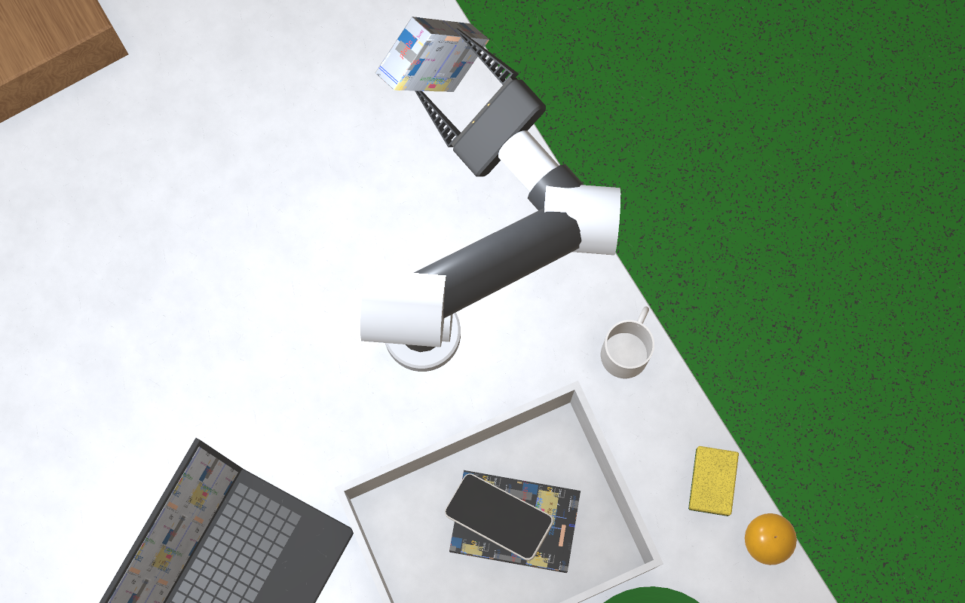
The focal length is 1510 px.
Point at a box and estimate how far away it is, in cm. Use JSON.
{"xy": [430, 56], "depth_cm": 209.7}
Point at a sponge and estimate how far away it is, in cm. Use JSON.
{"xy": [713, 481], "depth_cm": 235.3}
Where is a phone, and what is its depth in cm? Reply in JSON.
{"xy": [499, 516], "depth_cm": 230.1}
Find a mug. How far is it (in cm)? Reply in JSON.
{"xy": [628, 347], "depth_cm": 242.2}
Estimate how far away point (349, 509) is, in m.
2.245
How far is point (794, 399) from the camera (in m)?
3.294
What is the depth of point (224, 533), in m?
2.344
